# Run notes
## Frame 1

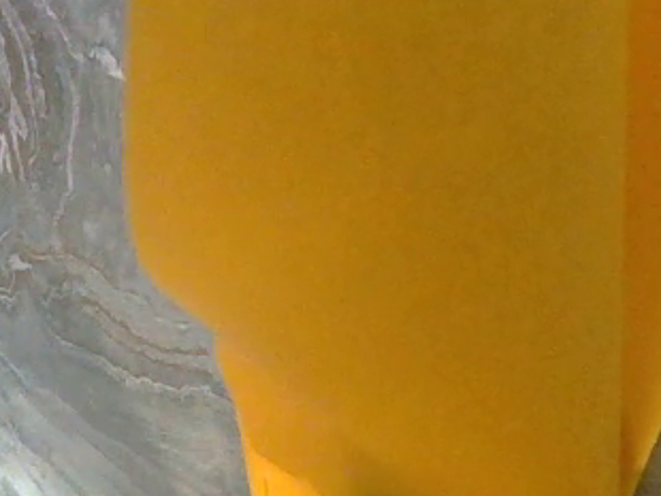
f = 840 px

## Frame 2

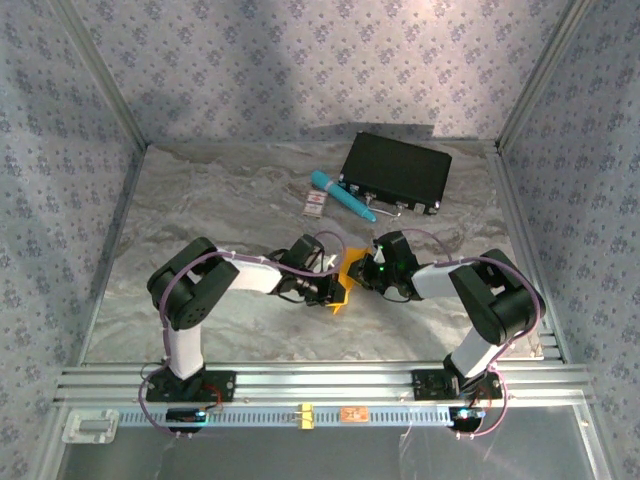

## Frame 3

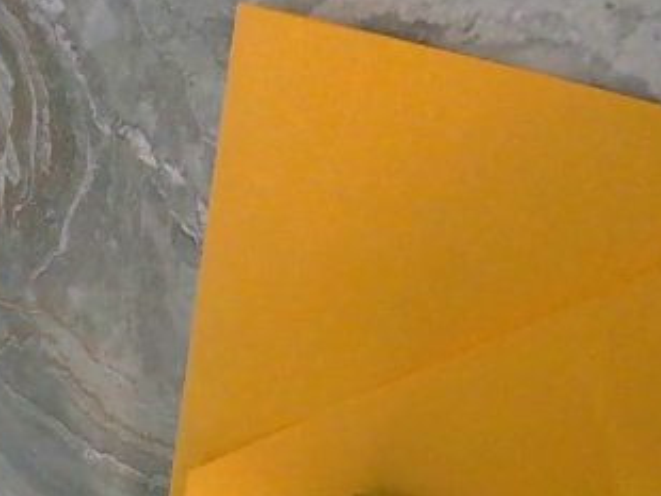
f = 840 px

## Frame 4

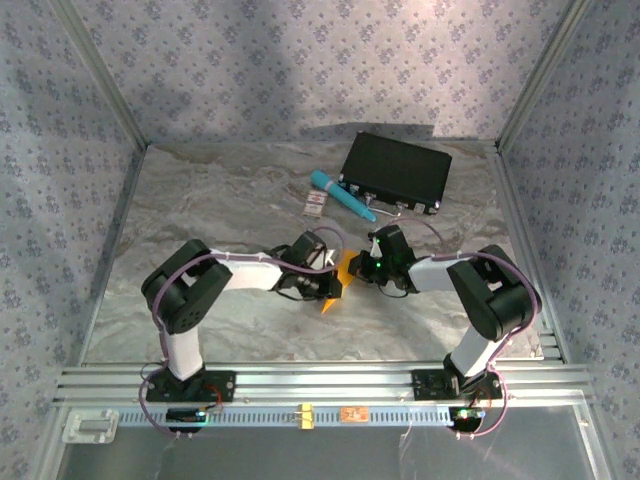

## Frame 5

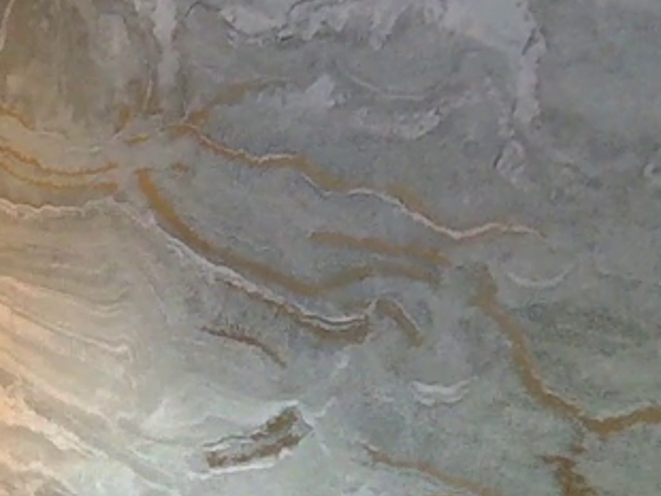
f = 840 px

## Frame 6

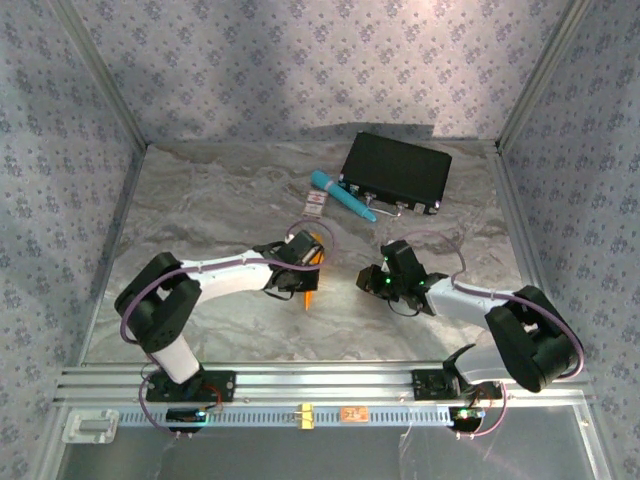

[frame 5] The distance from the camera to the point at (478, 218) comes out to 106 millimetres.
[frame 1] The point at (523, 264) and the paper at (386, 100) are 21 millimetres apart.
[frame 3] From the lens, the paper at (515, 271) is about 80 millimetres away.
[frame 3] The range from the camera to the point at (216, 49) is 108 millimetres.
